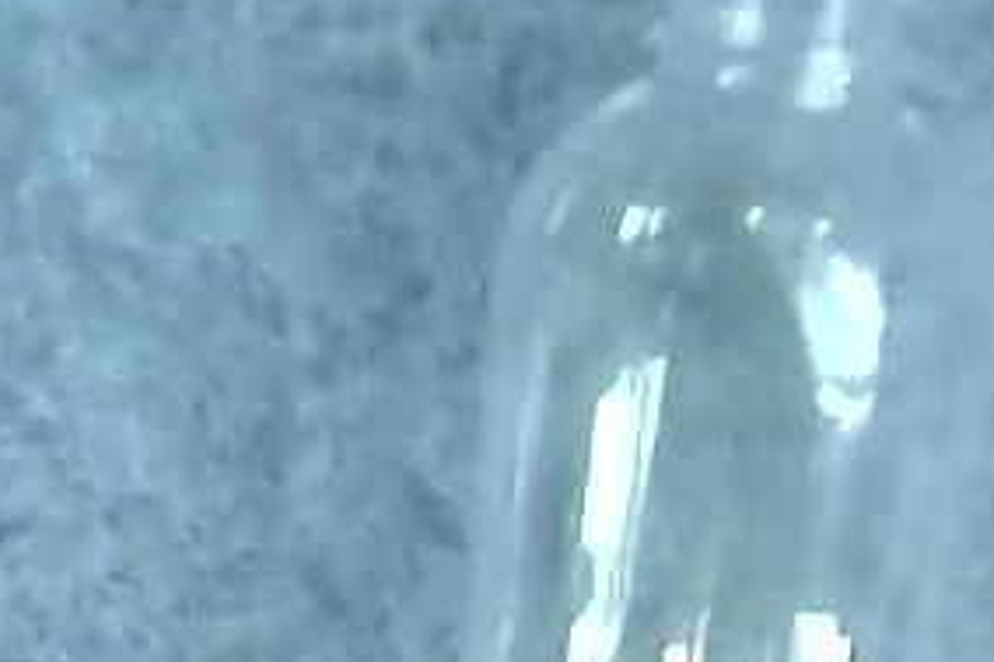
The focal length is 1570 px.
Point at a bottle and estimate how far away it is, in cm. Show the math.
Location: (726, 408)
Endpoints: (477, 516), (935, 552)
Apparent size = sqrt((935 - 477)^2 + (552 - 516)^2) = 459 px
True size ≈ 4.6 cm
Depth = focal length * true size / apparent size = 1570 * 4.6 / 459 = 15.7 cm
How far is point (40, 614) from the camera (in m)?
0.163
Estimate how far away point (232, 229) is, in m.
0.147
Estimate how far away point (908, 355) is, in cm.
15.2
